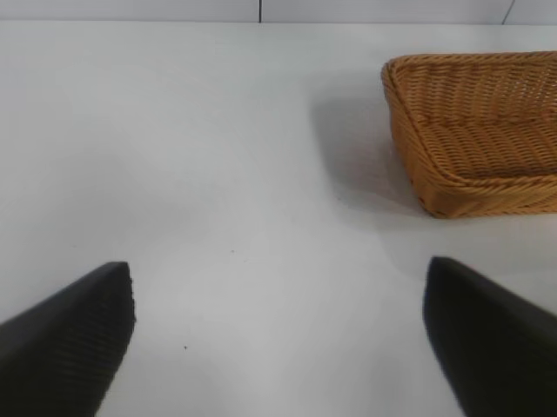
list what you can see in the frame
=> Woven basket, white surface, two dark gripper fingers
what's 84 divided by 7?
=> 12
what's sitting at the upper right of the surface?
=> An empty-looking brown woven basket
Let me check the distance from the surface at (313, 60) to the surface at (412, 211).
=> 10.6in
depth from camera for the surface at (160, 77)
=> 23.1in
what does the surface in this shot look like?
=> Smooth, white and slightly shiny
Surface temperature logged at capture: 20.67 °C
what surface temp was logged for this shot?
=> The logged surface temperature was 20.67 °C.
Looking at this photo, what's the depth of the surface at (117, 322)?
=> 4.4in
Tell me the distance from the camera to the basket @ (474, 130).
=> 21.6in
